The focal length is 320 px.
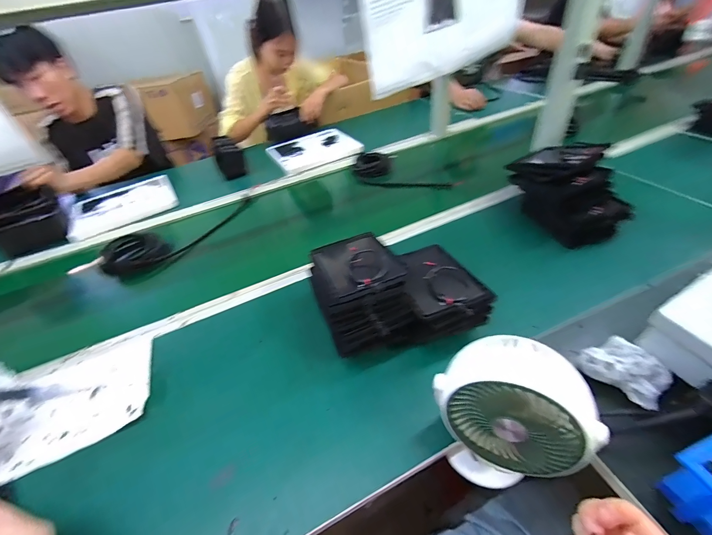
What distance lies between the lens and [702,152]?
36.81 inches

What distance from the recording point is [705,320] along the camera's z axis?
0.385 metres

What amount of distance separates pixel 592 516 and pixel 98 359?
730mm

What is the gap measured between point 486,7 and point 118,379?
0.918 meters

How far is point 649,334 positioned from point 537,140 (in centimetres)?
62.8

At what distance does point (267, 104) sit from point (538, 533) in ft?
5.035

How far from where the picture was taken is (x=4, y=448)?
1.525ft

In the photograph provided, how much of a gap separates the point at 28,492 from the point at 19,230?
85.2 cm

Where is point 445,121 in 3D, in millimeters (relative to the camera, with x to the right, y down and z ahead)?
(334, -542, 1176)

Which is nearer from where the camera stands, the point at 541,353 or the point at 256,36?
the point at 541,353

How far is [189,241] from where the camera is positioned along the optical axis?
90.6cm

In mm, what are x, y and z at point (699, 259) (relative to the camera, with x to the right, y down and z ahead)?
(637, -14, 587)

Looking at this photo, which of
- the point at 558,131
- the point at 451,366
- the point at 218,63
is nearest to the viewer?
the point at 451,366

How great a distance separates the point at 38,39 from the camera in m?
1.105

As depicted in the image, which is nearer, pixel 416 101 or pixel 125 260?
pixel 125 260

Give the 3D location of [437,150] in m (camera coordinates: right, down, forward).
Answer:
(0.546, -0.783, 2.126)

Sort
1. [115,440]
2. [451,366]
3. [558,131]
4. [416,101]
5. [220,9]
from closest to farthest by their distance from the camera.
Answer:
[451,366], [115,440], [558,131], [416,101], [220,9]

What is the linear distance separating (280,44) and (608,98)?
1.487m

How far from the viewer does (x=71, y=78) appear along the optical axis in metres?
1.200

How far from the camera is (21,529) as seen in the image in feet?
1.043

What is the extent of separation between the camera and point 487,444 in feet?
1.174

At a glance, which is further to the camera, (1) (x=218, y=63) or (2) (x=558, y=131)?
(1) (x=218, y=63)

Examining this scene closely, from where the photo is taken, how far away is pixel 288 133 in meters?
1.399
